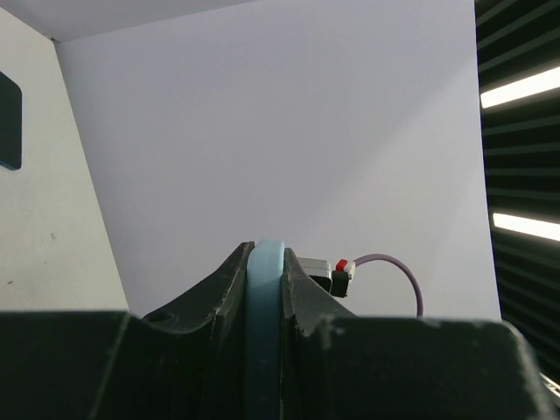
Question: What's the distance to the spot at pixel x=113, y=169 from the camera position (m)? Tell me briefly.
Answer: I'd say 0.766 meters.

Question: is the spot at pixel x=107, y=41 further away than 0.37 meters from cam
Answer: yes

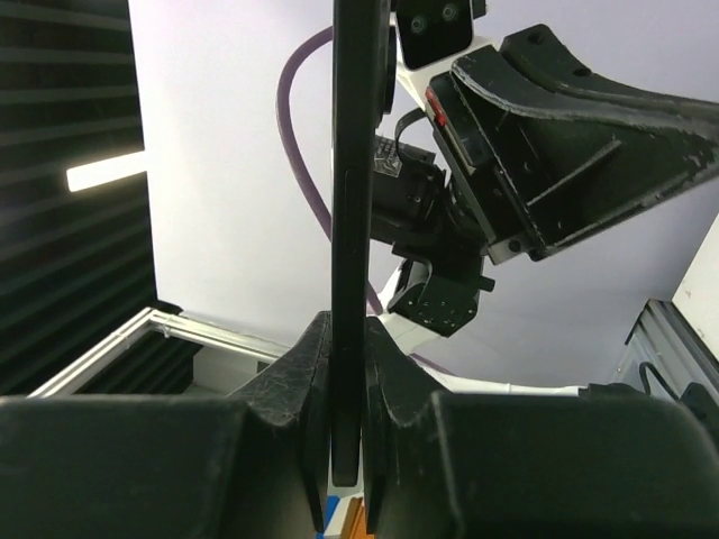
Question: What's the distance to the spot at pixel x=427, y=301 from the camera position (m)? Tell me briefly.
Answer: I'd say 0.343 meters.

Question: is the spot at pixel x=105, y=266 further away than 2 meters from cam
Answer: yes

